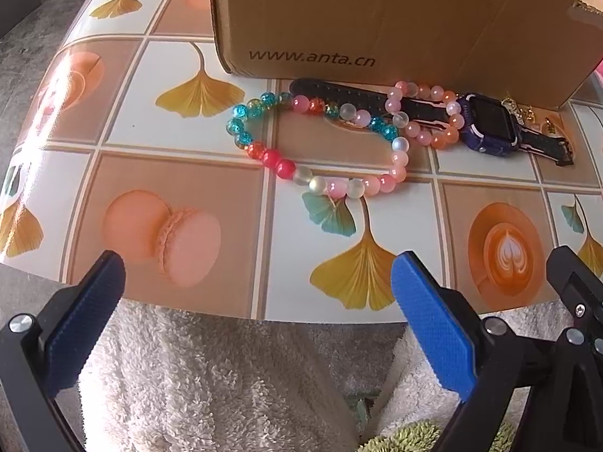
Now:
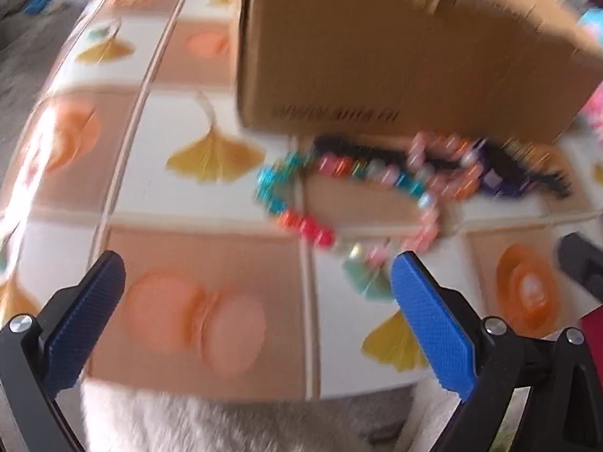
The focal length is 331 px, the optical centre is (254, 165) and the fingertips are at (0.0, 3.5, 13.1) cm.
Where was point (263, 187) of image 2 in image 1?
[235, 121]
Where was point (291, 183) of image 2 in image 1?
[264, 120]
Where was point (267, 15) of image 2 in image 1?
out of view
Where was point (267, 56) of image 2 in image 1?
[235, 4]
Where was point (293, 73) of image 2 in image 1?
[261, 20]
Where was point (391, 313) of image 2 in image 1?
[344, 248]
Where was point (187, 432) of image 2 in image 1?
[154, 348]
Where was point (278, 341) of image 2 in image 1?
[230, 258]
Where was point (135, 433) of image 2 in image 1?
[110, 347]
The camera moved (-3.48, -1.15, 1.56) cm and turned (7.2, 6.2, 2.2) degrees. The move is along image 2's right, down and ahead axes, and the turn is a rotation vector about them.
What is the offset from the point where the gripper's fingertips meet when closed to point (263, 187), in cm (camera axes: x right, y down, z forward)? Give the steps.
Same point in image 1: (235, 121)
Lens distortion: small
Without the rotation = (235, 121) rotated by (-7.2, -6.2, -2.2) degrees = (198, 164)
Shift in x = 198 - 263 = -65 px
Pixels from centre = 198 - 254 = -56 px
Depth = (focal length * move right - pixels from centre * move ahead) / shift = (331 * (-3.48) - (-56) * 1.56) / (-65) = (-1151.88 - (-87.36)) / (-65) = -1064.52 / (-65) = 16.4 cm
Right of the camera = (x - centre x) * depth / focal length = (263 - 254) * 16.4 / 331 = 0.4 cm
Down from the camera = (y - centre y) * depth / focal length = (187 - 165) * 16.4 / 331 = 1.1 cm
Offset = (right, down, depth) - fingertips = (0.4, 1.1, 16.4) - (0.0, 3.5, 13.1) = (0.4, -2.4, 3.3) cm
Would closing now pinch that exact spot? no
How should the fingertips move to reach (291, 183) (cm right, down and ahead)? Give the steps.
Same point in image 1: (264, 120)
Lens distortion: small
Without the rotation = (264, 120) rotated by (-7.2, -6.2, -2.2) degrees = (227, 162)
Shift in x = 227 - 291 = -64 px
Pixels from centre = 227 - 254 = -27 px
Depth = (focal length * move right - pixels from centre * move ahead) / shift = (331 * (-3.48) - (-27) * 1.56) / (-64) = (-1151.88 - (-42.12)) / (-64) = -1109.76 / (-64) = 17.3 cm
Right of the camera = (x - centre x) * depth / focal length = (291 - 254) * 17.3 / 331 = 1.9 cm
Down from the camera = (y - centre y) * depth / focal length = (183 - 165) * 17.3 / 331 = 0.9 cm
Offset = (right, down, depth) - fingertips = (1.9, 0.9, 17.3) - (0.0, 3.5, 13.1) = (1.9, -2.6, 4.2) cm
Would closing now pinch that exact spot? no
